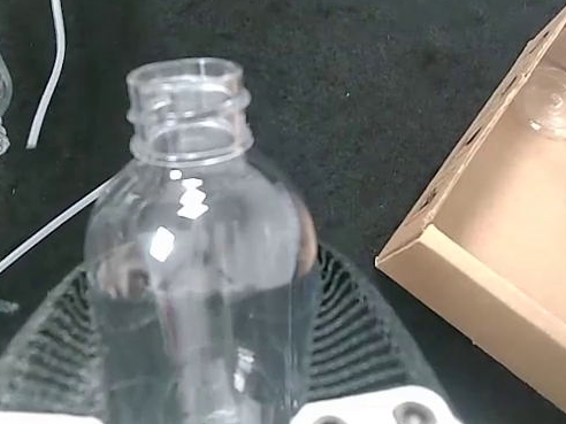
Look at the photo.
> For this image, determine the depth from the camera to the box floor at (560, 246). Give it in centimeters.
Approx. 24.1 centimeters.
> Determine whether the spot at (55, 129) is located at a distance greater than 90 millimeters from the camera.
Yep.
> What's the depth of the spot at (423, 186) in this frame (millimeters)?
Approx. 242 millimeters.
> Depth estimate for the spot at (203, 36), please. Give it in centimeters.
Approx. 25.2 centimeters.
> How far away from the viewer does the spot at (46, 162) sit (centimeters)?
Approx. 22.3 centimeters.
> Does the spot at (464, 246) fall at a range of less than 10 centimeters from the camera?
Nope.
